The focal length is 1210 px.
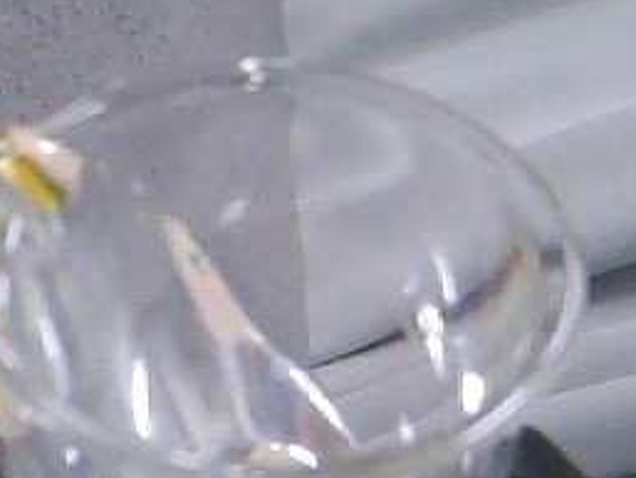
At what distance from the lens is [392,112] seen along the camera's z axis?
0.820 ft

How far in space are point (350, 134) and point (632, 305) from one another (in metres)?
0.460

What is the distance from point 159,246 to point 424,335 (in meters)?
0.040

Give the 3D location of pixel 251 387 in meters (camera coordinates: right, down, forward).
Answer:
(-0.008, 0.017, 0.137)

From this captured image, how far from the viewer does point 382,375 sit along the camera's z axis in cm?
15.4

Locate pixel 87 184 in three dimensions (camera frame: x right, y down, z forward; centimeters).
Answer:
(-3.4, -0.8, 17.6)

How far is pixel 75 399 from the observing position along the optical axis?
130mm

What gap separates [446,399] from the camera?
0.534ft

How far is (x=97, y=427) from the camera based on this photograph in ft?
0.321

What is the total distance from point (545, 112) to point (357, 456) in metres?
0.630

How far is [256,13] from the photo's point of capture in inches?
30.16

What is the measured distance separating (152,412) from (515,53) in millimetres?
652

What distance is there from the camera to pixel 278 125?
0.707 ft

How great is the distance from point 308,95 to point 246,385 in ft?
0.365

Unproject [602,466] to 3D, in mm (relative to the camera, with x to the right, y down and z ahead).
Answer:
(141, 113, 619)

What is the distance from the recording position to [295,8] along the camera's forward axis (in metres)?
0.811

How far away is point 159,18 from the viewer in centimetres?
63.1
